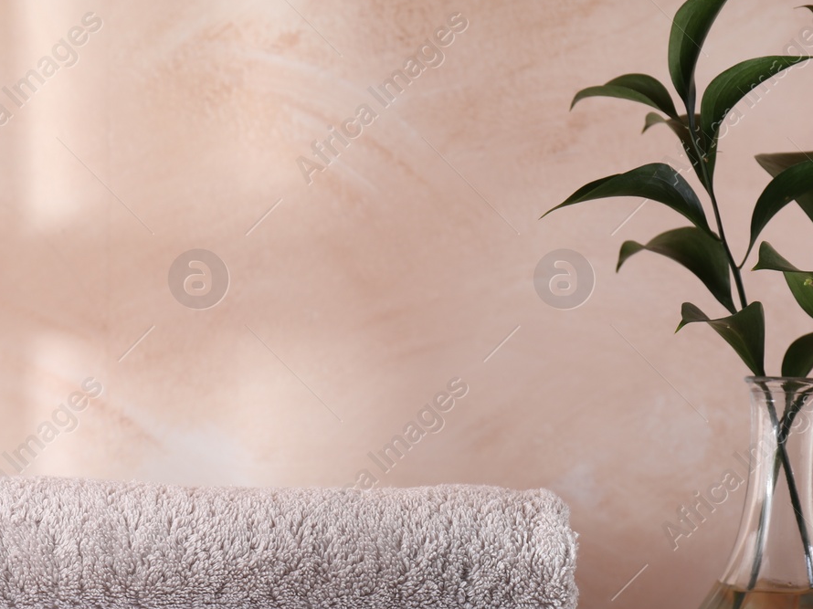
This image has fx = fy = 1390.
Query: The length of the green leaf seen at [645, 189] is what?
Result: It measures roughly 8.2 cm.
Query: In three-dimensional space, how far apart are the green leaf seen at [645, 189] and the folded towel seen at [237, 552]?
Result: Close to 27.6 cm.
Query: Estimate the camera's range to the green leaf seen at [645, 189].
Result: Roughly 70.6 cm.
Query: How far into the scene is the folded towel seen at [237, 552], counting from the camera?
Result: 65.5 cm or so.
